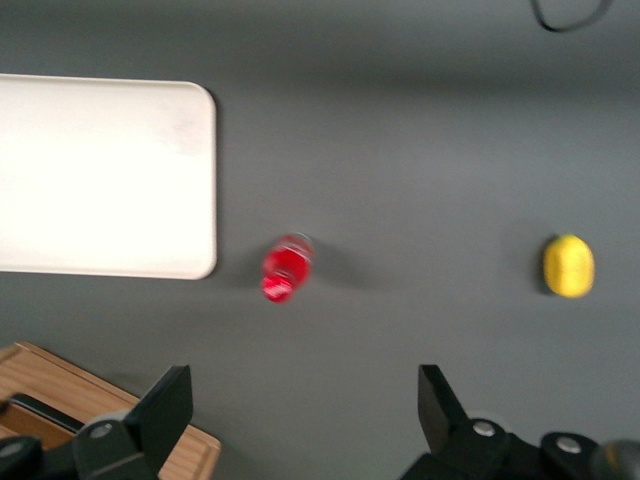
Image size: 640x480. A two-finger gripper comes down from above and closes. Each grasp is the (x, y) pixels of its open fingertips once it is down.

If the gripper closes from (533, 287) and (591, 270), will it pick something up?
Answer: Yes

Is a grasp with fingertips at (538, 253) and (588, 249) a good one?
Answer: Yes

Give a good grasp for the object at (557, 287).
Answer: [[535, 263], [584, 235]]

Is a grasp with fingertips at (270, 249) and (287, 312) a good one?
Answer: Yes

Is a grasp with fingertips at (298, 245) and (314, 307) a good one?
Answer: No

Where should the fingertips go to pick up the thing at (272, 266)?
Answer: [[259, 265], [308, 283]]

